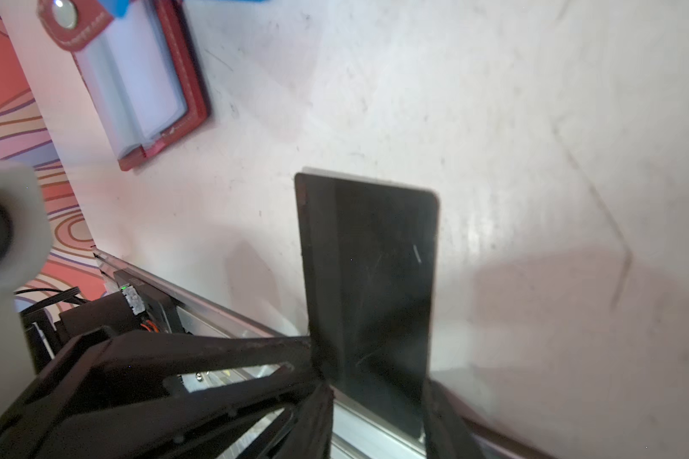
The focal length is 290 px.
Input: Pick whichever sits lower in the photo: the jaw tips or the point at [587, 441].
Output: the point at [587, 441]
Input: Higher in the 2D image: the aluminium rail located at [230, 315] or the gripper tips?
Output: the aluminium rail located at [230, 315]
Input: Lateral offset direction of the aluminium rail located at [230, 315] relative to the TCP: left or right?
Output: left
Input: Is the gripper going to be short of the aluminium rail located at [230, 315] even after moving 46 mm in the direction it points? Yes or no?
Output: yes
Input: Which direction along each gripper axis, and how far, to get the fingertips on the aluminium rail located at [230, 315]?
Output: left 91 mm, down 41 mm, forward 82 mm
